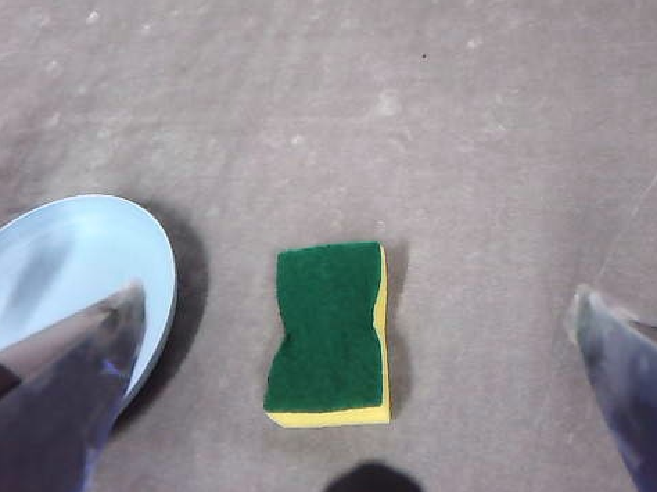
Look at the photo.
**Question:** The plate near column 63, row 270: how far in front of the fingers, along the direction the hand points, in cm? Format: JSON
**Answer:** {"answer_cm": 29.5}

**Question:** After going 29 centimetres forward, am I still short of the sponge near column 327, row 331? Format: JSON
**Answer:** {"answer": false}

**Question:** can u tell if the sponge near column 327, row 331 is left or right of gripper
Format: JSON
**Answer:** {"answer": "left"}

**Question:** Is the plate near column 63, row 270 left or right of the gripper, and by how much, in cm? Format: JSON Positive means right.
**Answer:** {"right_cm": -22.1}

